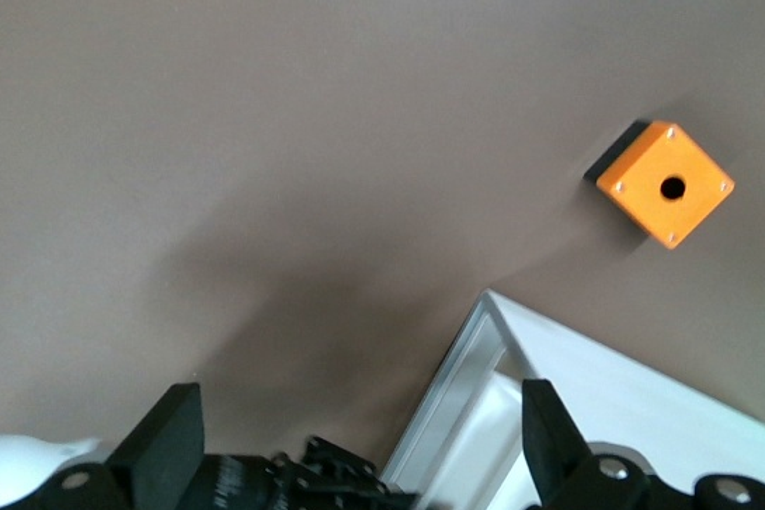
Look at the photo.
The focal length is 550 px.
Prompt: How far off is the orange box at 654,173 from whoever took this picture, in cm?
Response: 43.4 centimeters

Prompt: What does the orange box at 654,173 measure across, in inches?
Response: 3.9 inches

